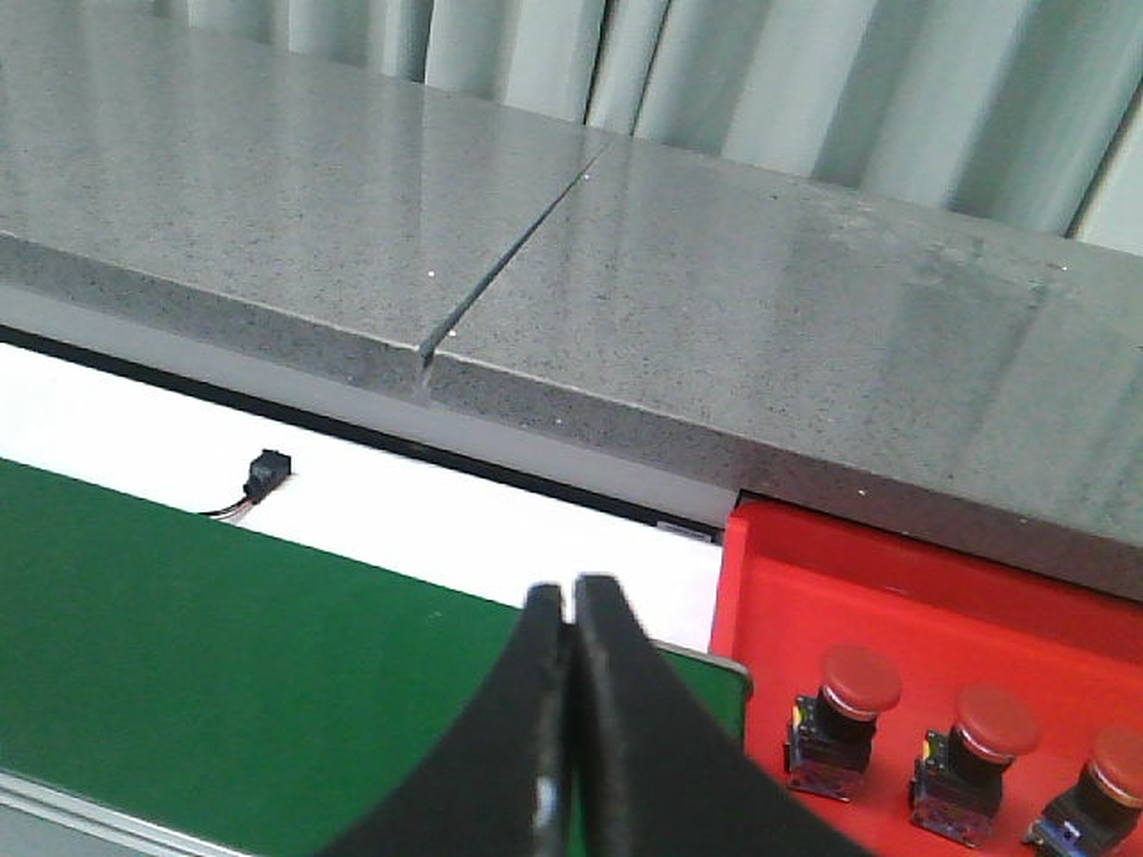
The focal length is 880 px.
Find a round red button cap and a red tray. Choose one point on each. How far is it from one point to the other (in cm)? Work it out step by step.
Round red button cap: pixel (993, 718), depth ≈ 40.8 cm
Red tray: pixel (811, 581), depth ≈ 58.3 cm
Offset across the image ≈ 4.4 cm
Depth offset = 58.3 - 40.8 = 17.5 cm
Total distance = √(offset across the image² + depth offset²) = √(4.4² + 17.5²) = 18.0 cm
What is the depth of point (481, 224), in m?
0.765
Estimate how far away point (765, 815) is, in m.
0.064
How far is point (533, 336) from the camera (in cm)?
60.9
